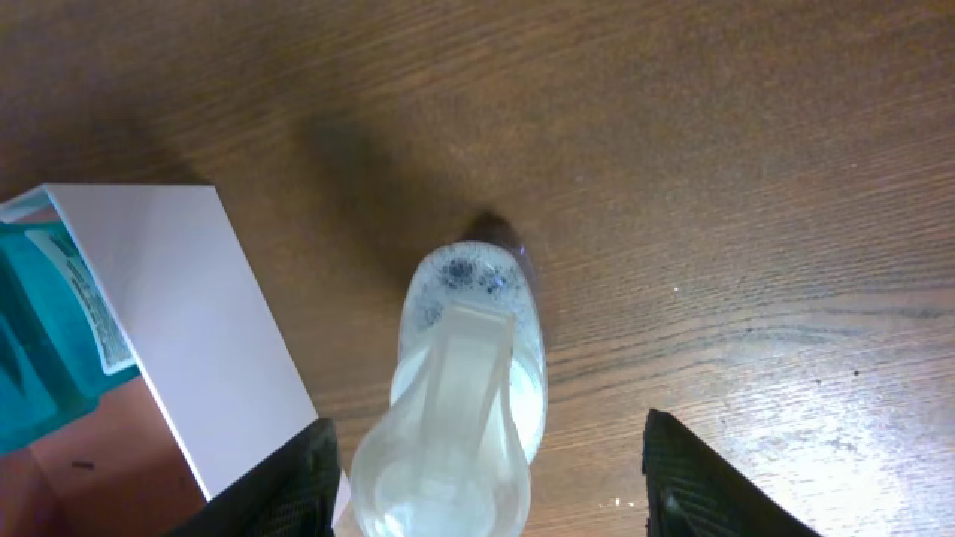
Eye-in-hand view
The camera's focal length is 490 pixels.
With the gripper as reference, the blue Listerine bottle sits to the left.
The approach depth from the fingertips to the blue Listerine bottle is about 5.8 cm.
